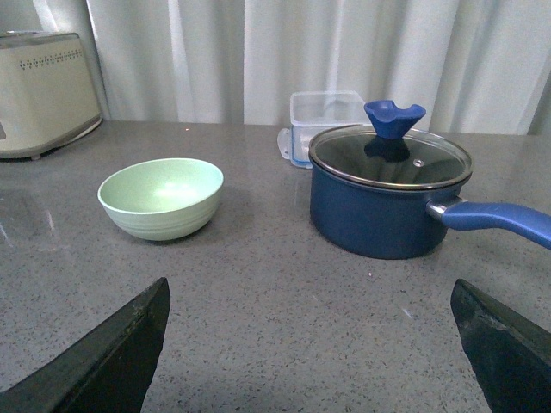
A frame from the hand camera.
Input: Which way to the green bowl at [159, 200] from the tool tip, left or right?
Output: Left.
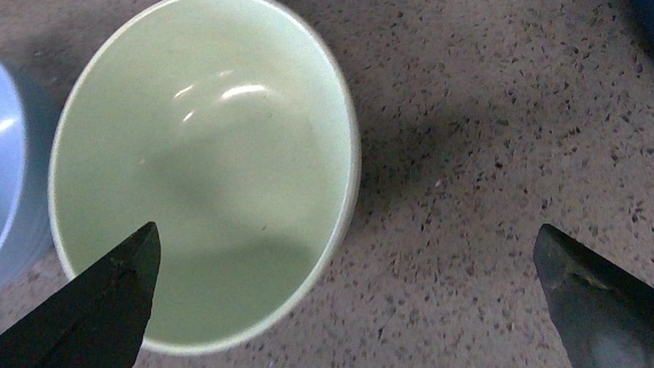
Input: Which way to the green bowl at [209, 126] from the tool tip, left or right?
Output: Left.
